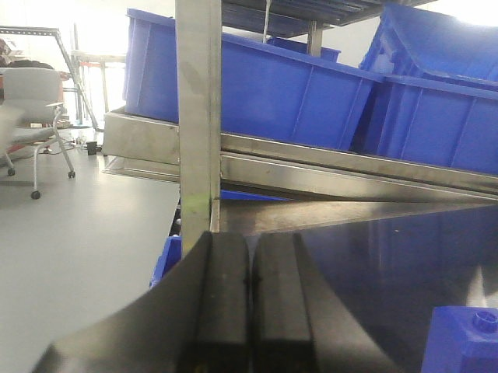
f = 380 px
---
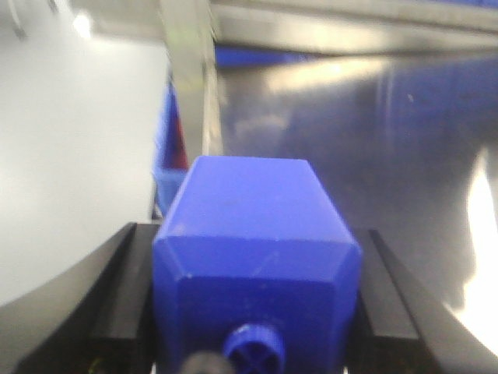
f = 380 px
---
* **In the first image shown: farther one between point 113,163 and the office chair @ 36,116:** the office chair @ 36,116
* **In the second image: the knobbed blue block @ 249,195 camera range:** 10.1 centimetres
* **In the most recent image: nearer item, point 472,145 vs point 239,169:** point 239,169
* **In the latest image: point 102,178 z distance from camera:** 142.1 centimetres
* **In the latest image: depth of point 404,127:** 42.7 centimetres
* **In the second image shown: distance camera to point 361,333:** 7.8 centimetres
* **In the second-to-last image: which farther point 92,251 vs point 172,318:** point 92,251
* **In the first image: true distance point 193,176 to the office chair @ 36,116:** 230.8 centimetres
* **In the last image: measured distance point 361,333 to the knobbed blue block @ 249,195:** 4.1 centimetres
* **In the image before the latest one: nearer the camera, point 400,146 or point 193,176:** point 193,176
